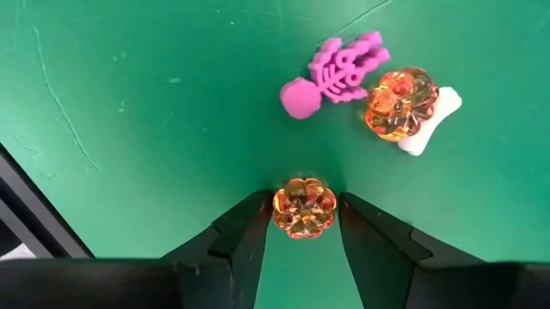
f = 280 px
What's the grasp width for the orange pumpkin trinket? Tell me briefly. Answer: Around 0.8 inches across.
